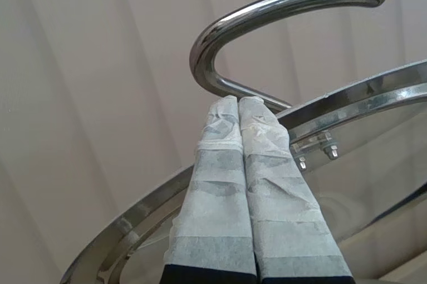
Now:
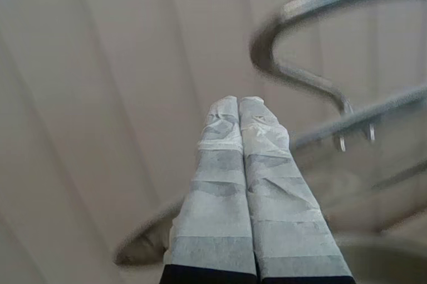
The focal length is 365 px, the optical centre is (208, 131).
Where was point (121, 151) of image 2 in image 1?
[87, 193]
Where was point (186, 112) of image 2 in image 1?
[156, 150]
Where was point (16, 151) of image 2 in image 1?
out of view
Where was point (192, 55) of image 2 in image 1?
[160, 89]
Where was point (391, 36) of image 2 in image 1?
[369, 67]
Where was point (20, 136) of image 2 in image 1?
out of view
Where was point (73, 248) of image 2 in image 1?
out of view
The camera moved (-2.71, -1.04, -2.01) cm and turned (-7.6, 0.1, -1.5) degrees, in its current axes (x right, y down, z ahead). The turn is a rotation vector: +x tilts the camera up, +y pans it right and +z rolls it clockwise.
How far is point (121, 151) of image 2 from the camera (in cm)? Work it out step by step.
Match in image 1: (87, 193)
Lens distortion: small
Without the rotation = (87, 193) rotated by (7.6, -0.1, 1.5) degrees = (87, 141)
Disparity in x = 87 - 121 = -34 px
Pixels from centre = 87 - 208 = -121 px
Depth = (focal length · move right - pixels from centre · move ahead) / disparity = (365 · (-2.71) - (-121) · (-2.01)) / (-34) = (-989.15 - 243.21) / (-34) = -1232.36 / (-34) = 36.2 cm
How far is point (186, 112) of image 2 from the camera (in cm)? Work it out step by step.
Match in image 1: (156, 150)
Lens distortion: small
Without the rotation = (156, 150) rotated by (7.6, -0.1, 1.5) degrees = (155, 100)
Disparity in x = 155 - 186 = -31 px
Pixels from centre = 155 - 208 = -53 px
Depth = (focal length · move right - pixels from centre · move ahead) / disparity = (365 · (-2.71) - (-53) · (-2.01)) / (-31) = (-989.15 - 106.53) / (-31) = -1095.68 / (-31) = 35.3 cm
